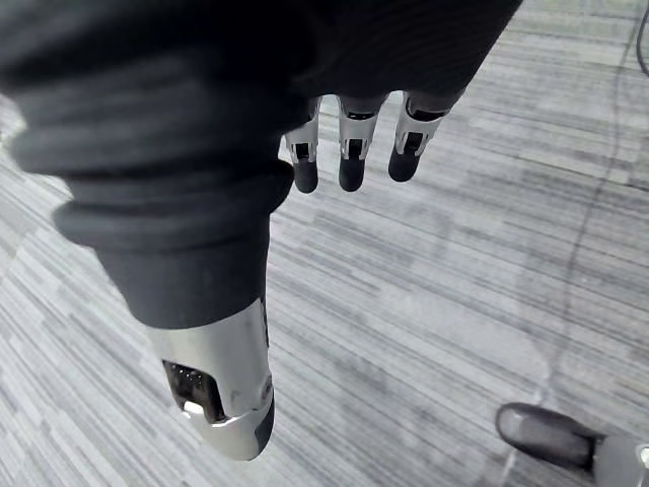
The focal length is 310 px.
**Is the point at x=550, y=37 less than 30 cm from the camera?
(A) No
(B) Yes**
A

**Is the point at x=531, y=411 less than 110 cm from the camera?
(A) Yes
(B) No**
A

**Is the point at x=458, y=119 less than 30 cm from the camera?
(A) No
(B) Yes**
A

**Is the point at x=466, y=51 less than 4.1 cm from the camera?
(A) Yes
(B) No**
B

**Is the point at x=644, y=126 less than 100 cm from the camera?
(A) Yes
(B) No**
A

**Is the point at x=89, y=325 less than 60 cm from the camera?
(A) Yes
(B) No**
B

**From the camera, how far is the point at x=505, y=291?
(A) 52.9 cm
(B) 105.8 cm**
A

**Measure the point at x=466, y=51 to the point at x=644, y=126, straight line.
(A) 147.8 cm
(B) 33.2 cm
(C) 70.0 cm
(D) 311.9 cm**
C

